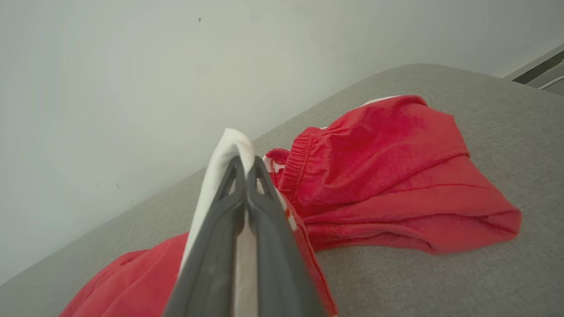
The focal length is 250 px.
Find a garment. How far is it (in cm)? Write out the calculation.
Position in the image: (384, 186)
Edge pixels: (359, 107), (419, 249)
Size in the image = √((419 − 359)² + (249 − 107)²) = 154 px
Real size ≈ 11.2 cm
Depth = focal length × real size / size in the image = 250 × 11.2 / 154 = 18.2 cm
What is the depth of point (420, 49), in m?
0.453
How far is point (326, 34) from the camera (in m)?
0.436
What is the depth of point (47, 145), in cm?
50.8
